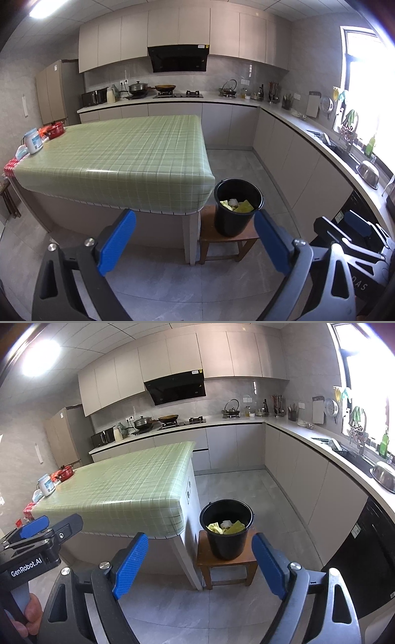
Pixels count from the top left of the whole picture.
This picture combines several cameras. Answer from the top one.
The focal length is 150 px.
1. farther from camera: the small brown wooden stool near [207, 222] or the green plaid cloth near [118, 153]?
small brown wooden stool
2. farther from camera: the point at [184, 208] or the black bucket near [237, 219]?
black bucket near [237, 219]
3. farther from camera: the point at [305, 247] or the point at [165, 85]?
point at [165, 85]
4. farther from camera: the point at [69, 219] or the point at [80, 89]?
point at [80, 89]
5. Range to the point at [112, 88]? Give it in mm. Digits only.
1826
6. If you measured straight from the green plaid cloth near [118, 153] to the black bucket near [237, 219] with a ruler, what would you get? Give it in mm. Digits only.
583
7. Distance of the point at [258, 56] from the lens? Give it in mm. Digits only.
1632
